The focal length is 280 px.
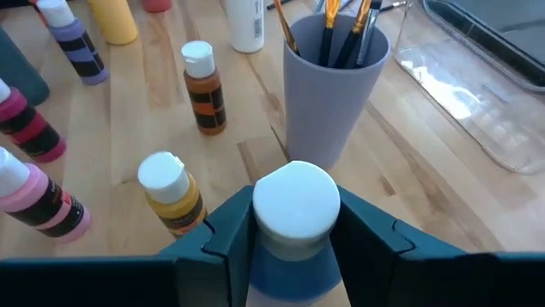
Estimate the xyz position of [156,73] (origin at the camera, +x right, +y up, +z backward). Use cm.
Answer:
(-15.7, 10.8, -37.2)

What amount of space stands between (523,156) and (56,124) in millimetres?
527

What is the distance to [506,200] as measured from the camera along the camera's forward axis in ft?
0.889

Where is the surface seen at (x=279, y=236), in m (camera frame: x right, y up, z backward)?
(0.002, -0.025, -0.083)

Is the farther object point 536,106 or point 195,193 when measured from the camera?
point 536,106

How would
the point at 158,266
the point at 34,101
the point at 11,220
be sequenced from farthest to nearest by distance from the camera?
the point at 34,101 → the point at 11,220 → the point at 158,266

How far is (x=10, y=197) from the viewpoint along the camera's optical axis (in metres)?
0.178

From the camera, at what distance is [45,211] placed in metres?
0.200

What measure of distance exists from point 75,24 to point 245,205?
1.130 feet

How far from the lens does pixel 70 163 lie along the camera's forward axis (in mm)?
285

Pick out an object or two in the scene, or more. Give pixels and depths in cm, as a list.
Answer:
- bottle [294,224]: 8.4 cm

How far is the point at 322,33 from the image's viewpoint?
0.225 meters

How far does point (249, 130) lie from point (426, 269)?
276 millimetres

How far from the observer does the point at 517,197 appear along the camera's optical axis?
0.273 meters

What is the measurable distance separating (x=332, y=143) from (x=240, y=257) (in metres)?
0.193

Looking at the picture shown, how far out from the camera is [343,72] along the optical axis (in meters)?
0.179

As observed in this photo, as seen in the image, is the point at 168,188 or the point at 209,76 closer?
the point at 168,188

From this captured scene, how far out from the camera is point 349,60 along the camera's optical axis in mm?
228
